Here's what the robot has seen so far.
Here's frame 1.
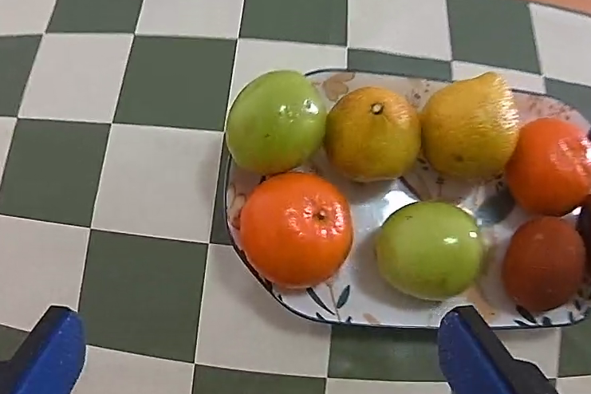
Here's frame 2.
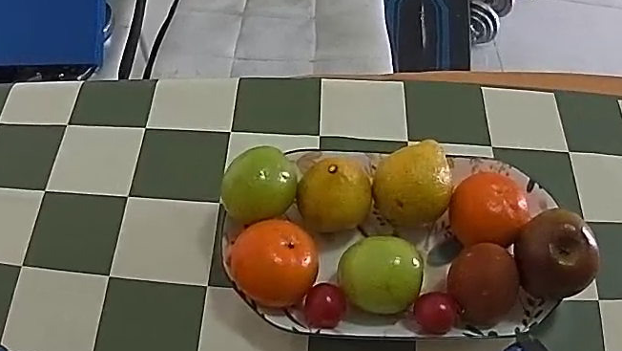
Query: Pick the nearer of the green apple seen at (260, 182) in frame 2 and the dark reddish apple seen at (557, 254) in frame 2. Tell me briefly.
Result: The dark reddish apple, I think.
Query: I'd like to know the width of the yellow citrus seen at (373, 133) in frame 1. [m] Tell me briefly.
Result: 0.053 m, roughly.
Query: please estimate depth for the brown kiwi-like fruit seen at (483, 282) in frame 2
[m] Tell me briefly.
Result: 0.368 m, roughly.
